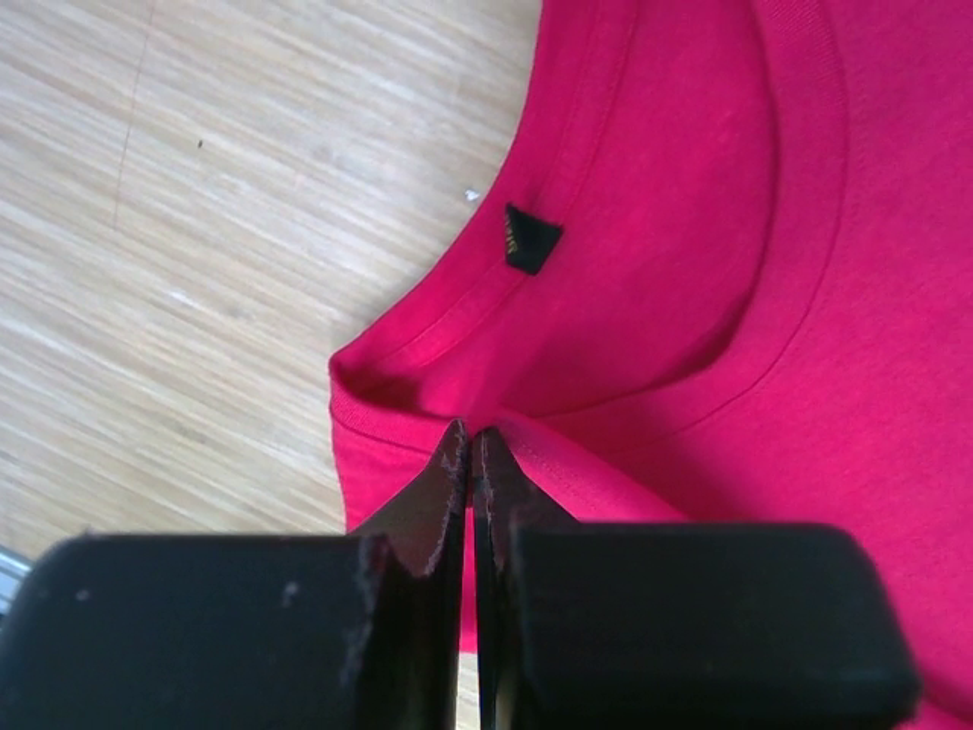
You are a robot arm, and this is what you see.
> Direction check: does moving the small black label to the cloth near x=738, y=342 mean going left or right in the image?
right
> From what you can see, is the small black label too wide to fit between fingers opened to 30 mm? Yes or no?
no
